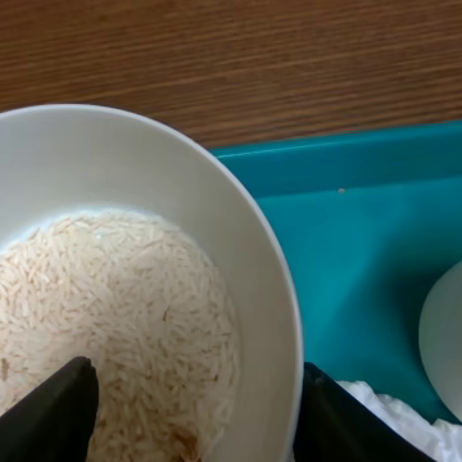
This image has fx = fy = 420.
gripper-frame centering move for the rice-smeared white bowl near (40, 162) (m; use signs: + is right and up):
-0.043, 0.038
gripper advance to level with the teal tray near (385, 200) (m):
0.065
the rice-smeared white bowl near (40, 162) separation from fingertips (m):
0.072
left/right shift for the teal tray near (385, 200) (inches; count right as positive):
2.7
